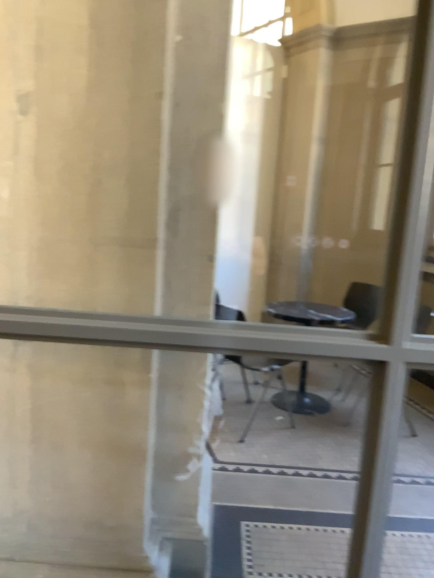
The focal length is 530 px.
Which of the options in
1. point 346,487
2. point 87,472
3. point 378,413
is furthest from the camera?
point 346,487

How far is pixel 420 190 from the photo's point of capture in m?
1.21

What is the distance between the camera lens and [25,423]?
1772 millimetres

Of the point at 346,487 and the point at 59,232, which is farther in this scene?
the point at 346,487

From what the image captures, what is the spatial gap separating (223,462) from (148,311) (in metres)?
1.63

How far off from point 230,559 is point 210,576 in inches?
5.8

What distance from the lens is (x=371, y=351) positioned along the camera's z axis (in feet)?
4.17

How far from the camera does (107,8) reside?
155 cm

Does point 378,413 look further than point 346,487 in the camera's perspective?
No

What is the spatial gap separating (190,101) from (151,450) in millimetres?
1241

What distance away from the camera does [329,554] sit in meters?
2.28

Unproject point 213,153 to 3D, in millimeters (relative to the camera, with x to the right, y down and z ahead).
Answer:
(-13, -454, 1788)

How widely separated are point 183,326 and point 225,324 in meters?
0.11

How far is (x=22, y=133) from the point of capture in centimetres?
162

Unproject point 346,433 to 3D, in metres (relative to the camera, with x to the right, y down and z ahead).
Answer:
(0.85, 0.95, 3.51)

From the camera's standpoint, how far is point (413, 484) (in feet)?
9.54

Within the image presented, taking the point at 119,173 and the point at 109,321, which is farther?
the point at 119,173

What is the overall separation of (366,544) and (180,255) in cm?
106

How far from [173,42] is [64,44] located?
33 centimetres

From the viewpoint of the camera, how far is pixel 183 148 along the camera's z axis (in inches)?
70.8

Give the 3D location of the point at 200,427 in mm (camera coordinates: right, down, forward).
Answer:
(-59, 508, 1944)

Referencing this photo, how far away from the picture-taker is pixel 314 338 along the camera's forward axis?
4.19 feet

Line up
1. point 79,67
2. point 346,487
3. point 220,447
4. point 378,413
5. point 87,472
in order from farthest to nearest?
point 220,447, point 346,487, point 87,472, point 79,67, point 378,413
